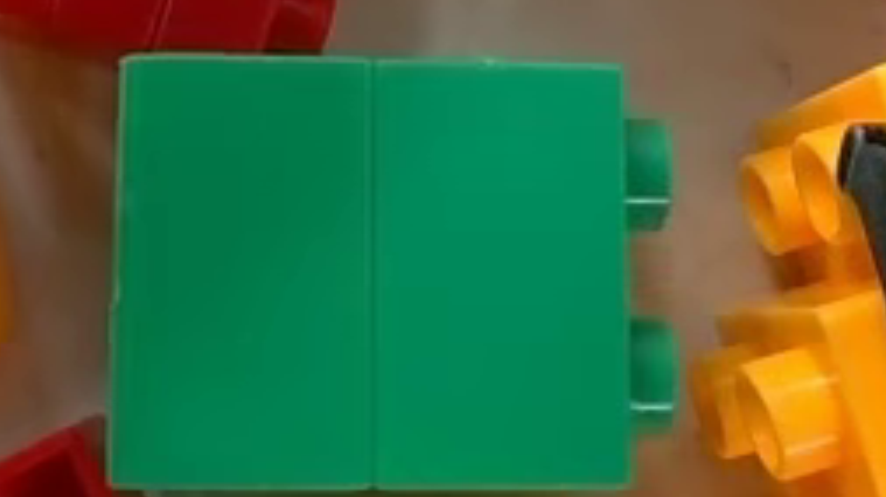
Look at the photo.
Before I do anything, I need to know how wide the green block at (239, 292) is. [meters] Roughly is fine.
I'd say 0.02 metres.

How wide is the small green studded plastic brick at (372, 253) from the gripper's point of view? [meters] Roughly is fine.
Best guess: 0.04 metres.

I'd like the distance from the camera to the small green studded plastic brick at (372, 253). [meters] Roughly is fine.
The small green studded plastic brick at (372, 253) sits about 0.10 metres away.

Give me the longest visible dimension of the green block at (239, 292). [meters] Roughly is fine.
My estimate is 0.03 metres.

